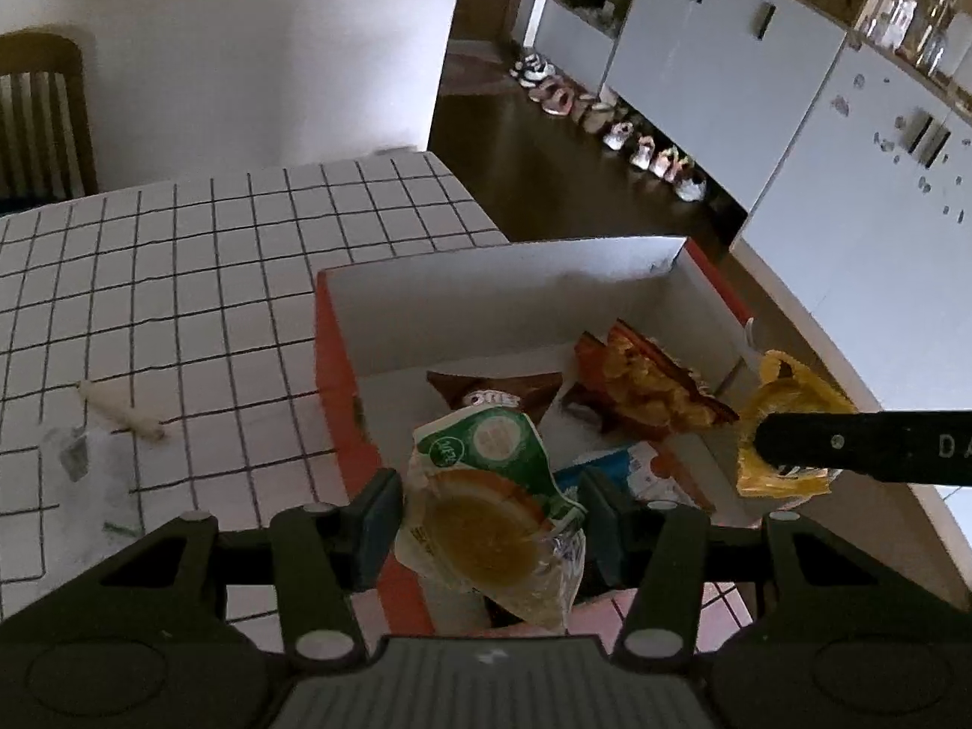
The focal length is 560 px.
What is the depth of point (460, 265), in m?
0.343
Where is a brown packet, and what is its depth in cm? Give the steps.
Pixel: (531, 392)
Opposite edges: (443, 397), (553, 398)
Span in the image = √((553 - 443)² + (398 - 397)²) = 110 px
Real span ≈ 7.1 cm
Depth = focal length · real span / span in the image = 560 · 7.1 / 110 = 36.1 cm
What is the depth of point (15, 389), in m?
0.304
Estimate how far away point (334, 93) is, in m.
1.114
